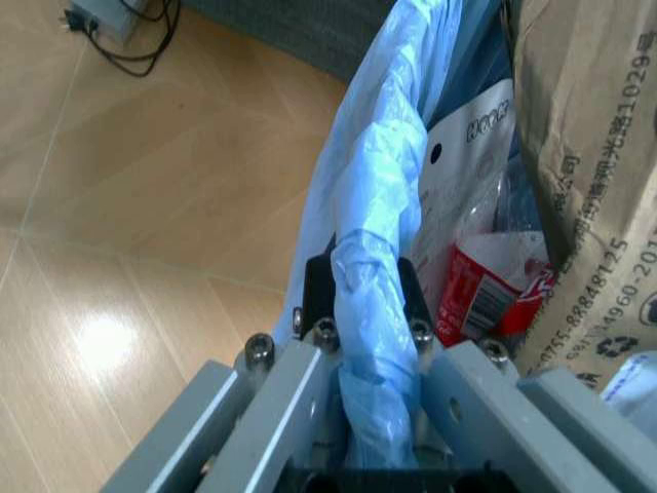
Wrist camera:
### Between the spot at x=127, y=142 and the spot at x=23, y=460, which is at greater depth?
the spot at x=127, y=142

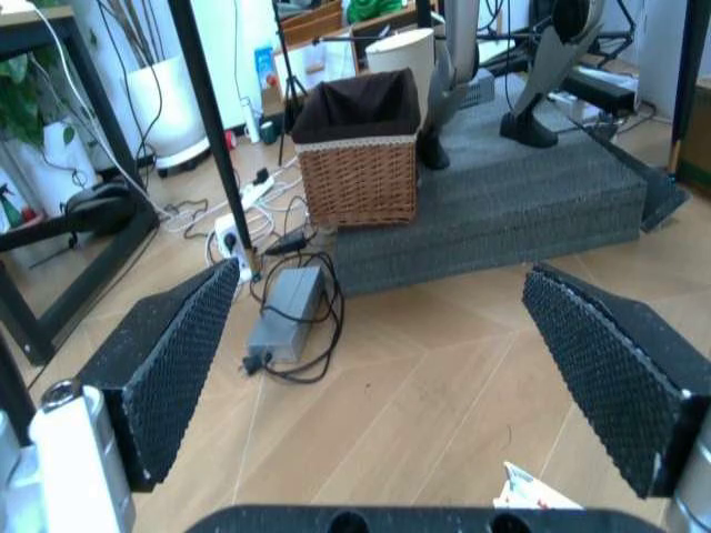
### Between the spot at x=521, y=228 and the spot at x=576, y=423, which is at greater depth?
the spot at x=521, y=228

